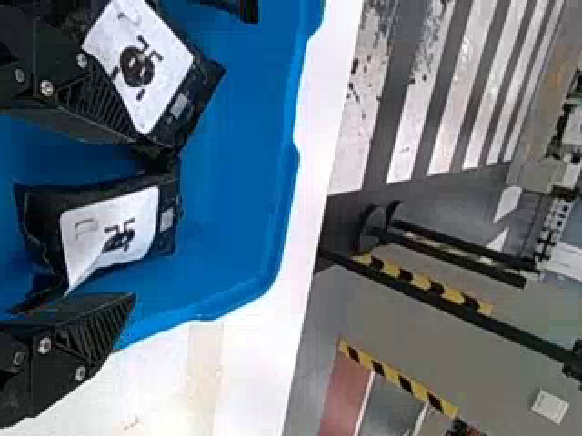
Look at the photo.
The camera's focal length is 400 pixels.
Input: Depth comparison between the white label at pixel (x=111, y=227) and the spot at pixel (x=404, y=340): which is farther? Reply in plain English.
Output: The spot at pixel (x=404, y=340) is further away.
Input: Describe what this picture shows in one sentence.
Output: A gripper's dark jaws reach over a bin holding packets with white labels, with a floor marked by stripes and hazard tape beyond it.
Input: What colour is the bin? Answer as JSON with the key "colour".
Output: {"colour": "blue"}
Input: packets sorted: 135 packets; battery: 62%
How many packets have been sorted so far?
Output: 135 packets
Input: Could you estimate how far the spot at pixel (x=66, y=267) is from the camera? Reply in plain English.
Output: That's 0.6 feet.
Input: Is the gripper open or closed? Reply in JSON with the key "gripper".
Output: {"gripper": "open"}
Input: Is the spot at pixel (x=350, y=133) nearer to the camera than the tilted black packet at pixel (x=144, y=73), or the other way round? Reply in plain English.
Output: Looks like the tilted black packet at pixel (x=144, y=73).
